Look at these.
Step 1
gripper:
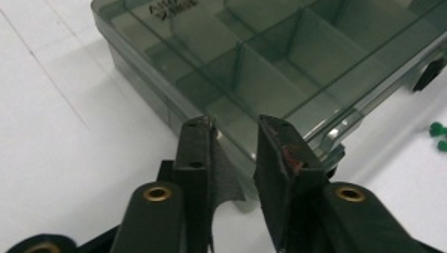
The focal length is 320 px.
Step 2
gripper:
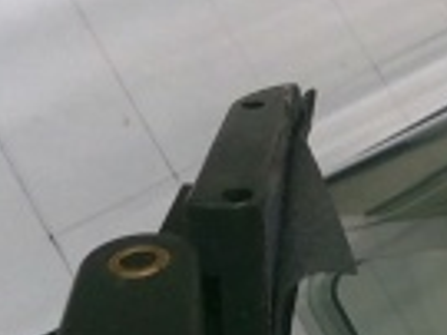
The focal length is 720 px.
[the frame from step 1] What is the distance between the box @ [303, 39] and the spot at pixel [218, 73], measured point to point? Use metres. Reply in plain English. It comes to 0.060m.
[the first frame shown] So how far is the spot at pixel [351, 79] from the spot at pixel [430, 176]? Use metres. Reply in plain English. 0.093m
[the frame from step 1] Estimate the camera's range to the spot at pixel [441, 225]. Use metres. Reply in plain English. About 0.173m.
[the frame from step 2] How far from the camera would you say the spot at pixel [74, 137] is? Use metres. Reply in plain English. That's 0.176m.
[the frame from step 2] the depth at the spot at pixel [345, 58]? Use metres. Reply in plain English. I'd estimate 0.188m.
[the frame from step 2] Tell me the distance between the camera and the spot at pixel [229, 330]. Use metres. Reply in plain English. About 0.077m from the camera.
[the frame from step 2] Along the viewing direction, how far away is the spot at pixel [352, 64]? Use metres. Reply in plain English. Looks like 0.188m.
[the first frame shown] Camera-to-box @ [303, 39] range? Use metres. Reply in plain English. The depth is 0.196m.
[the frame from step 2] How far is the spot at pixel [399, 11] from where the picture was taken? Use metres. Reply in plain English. Its depth is about 0.193m.
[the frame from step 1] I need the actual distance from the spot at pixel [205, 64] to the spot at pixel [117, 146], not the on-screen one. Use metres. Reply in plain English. It's about 0.067m.
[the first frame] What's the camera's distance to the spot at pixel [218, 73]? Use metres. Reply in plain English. Approximately 0.173m.
